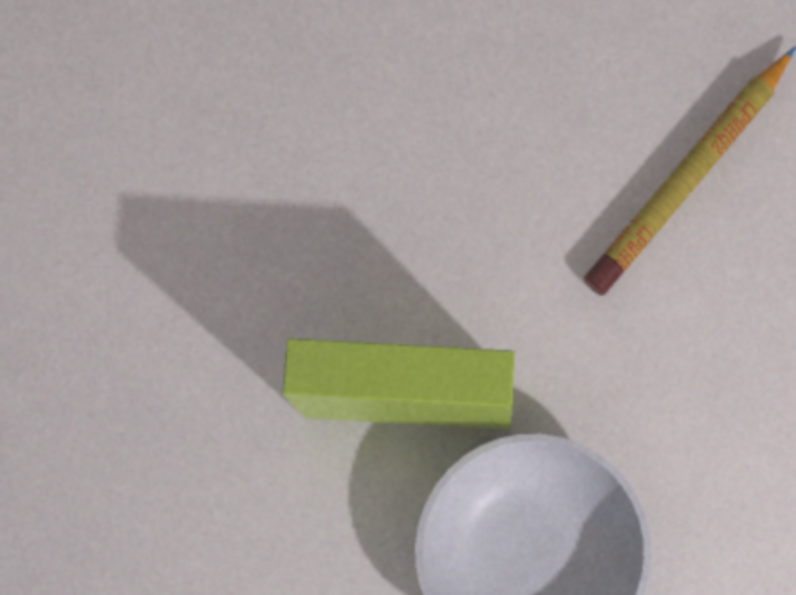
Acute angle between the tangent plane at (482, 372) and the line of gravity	90 deg
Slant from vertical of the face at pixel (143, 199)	90 deg
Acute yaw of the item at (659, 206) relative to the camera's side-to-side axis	49 deg
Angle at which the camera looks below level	77 deg
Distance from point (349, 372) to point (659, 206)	0.164 metres
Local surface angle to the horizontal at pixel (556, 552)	0 deg
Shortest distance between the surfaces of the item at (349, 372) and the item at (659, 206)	0.053 metres
